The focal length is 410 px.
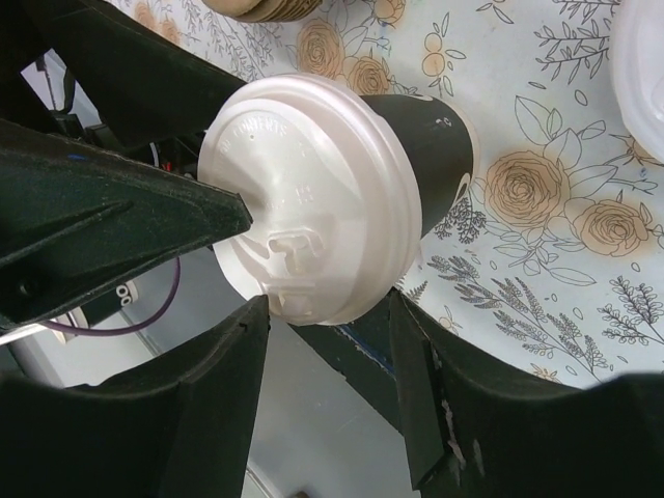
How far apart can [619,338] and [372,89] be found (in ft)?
0.603

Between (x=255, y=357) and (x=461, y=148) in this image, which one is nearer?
(x=255, y=357)

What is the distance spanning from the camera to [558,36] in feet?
0.545

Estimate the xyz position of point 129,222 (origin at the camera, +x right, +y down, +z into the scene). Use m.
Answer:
(-0.062, -0.009, 0.124)

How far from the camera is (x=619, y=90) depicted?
4.55 inches

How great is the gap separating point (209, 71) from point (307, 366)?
307 millimetres

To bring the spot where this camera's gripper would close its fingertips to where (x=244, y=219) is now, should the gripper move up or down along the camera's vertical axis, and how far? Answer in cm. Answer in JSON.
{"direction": "up", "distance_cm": 3.0}

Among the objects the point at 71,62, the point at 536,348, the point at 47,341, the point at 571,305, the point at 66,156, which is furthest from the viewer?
the point at 47,341

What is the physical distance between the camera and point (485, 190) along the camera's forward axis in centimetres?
21.4

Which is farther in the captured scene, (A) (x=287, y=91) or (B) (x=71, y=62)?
(B) (x=71, y=62)

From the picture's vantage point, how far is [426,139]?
6.98 inches

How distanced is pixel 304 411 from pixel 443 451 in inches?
16.11

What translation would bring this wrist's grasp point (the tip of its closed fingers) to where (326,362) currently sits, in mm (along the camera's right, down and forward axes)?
(-4, 84, 238)

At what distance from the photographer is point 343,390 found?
1.266ft

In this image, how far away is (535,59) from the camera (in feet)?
0.573

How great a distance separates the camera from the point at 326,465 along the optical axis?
1.570 ft

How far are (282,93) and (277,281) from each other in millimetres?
64

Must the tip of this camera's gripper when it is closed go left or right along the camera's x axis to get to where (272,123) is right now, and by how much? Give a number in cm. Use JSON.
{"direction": "left", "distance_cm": 1.8}

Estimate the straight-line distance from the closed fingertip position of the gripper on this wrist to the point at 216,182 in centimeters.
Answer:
6.2

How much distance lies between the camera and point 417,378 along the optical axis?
0.335ft

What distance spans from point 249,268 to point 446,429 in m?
0.097

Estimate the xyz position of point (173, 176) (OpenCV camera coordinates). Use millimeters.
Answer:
(-48, -23, 122)

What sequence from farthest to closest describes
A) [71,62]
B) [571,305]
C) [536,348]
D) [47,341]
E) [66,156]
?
1. [47,341]
2. [536,348]
3. [571,305]
4. [71,62]
5. [66,156]

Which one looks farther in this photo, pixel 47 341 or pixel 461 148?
pixel 47 341

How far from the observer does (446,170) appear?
183 mm

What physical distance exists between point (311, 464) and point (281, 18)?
1.604 feet

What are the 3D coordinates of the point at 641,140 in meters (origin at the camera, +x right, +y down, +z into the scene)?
(0.090, -0.033, 0.118)
